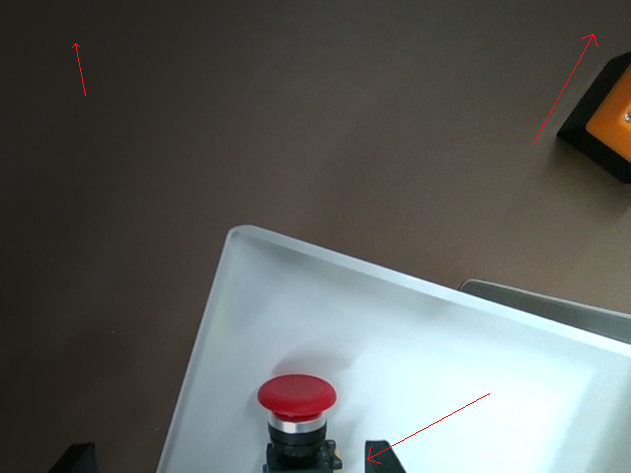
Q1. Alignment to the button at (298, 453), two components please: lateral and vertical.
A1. Right: 0.030m, down: 0.029m.

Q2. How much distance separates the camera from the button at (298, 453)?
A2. Around 0.222m.

